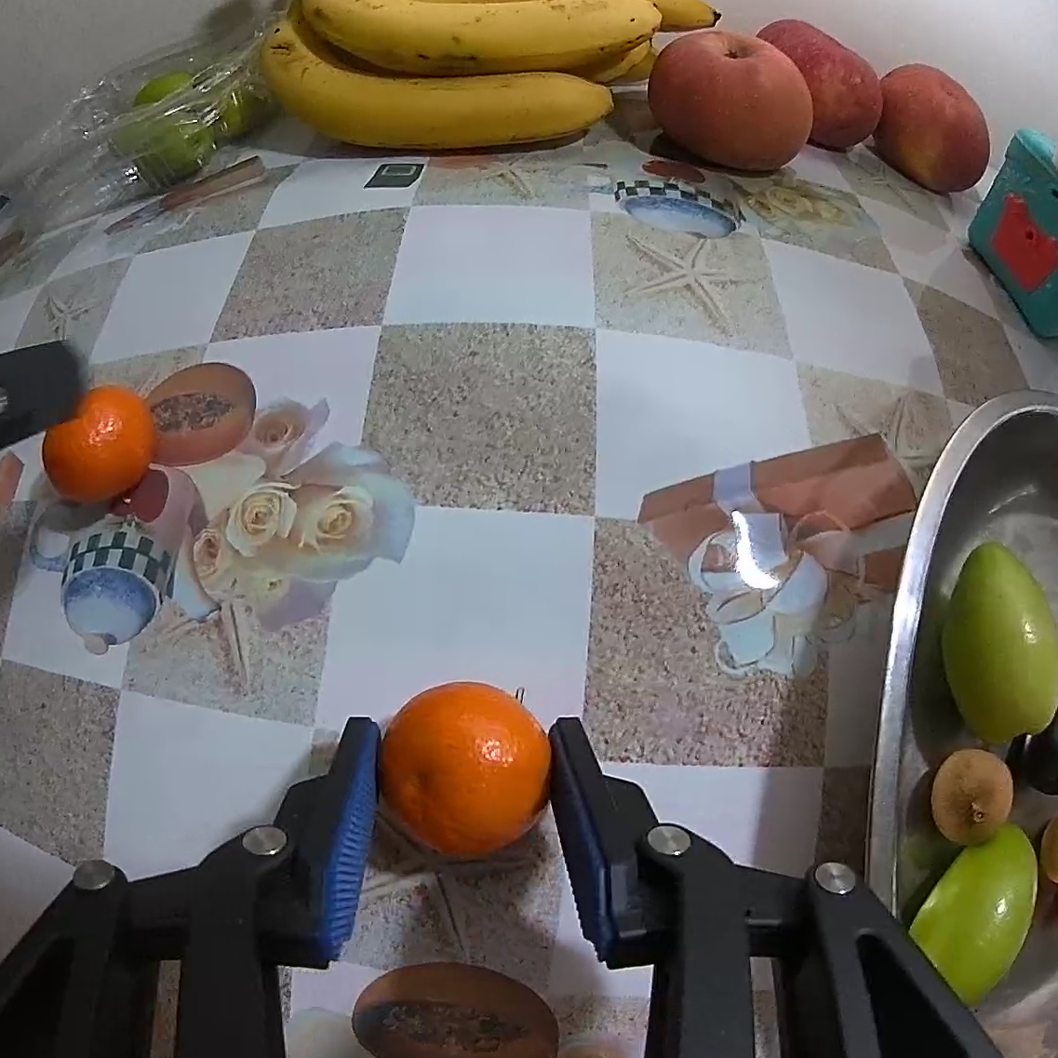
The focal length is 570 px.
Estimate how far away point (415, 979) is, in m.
0.120
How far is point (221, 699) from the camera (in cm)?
14.6
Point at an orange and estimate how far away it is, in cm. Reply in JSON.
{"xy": [462, 760], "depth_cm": 10.3}
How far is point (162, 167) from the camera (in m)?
0.211
